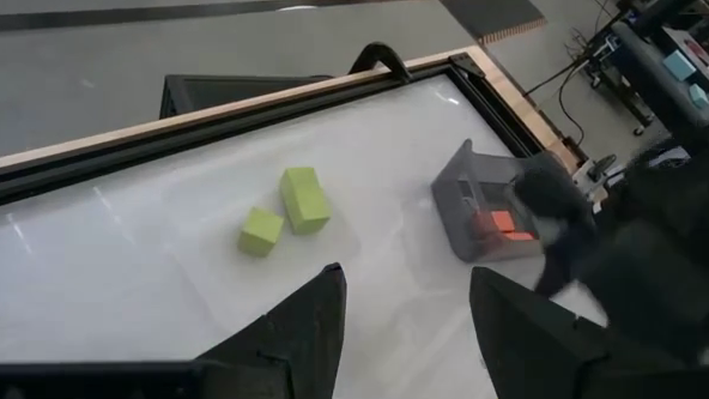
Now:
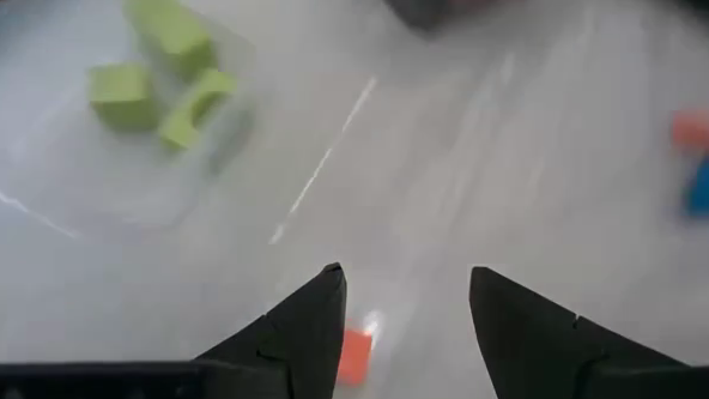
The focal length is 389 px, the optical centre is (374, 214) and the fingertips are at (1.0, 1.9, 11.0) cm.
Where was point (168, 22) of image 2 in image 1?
[309, 198]
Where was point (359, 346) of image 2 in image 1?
out of view
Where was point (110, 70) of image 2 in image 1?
[261, 214]
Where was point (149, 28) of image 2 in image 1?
[296, 197]
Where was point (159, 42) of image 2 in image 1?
[299, 208]
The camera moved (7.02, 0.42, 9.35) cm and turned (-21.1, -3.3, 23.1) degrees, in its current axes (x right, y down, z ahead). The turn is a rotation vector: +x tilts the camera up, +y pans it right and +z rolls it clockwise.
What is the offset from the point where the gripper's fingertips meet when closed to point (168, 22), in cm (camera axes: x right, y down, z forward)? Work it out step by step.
Match in image 1: (309, 198)
Lens distortion: small
With the camera's turn undone = (309, 198) rotated by (21.1, 3.3, -23.1) degrees = (296, 76)
Disparity in x = 296 − 168 = 128 px
Pixels from centre = 296 − 374 = -78 px
Depth = (focal length × move right − pixels from centre × move ahead) / disparity = (389 × 7.02 − (-78) × 9.35) / 128 = (2730.78 − (-729.3)) / 128 = 3460.08 / 128 = 27.0 cm
Right of the camera ≈ -14.5 cm
Down from the camera ≈ -13.5 cm
From the fingertips = (right, down, depth) − fingertips = (-14.5, -13.5, 27.0) − (1.0, 1.9, 11.0) = (-15.5, -15.4, 16.0) cm
Between the fingers? no
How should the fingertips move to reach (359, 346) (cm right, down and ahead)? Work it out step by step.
Match in image 1: out of view, so can't triangulate
Depth by eye ≈ 22.6 cm
Right of the camera = (x − centre x) × depth / focal length = (359 − 374) × 22.6 / 389 = -0.9 cm
Down from the camera = (y − centre y) × depth / focal length = (346 − 214) × 22.6 / 389 = 7.7 cm
From the fingertips = (right, down, depth) − fingertips = (-0.9, 7.7, 22.6) − (1.0, 1.9, 11.0) = (-1.9, 5.8, 11.6) cm
Between the fingers? no
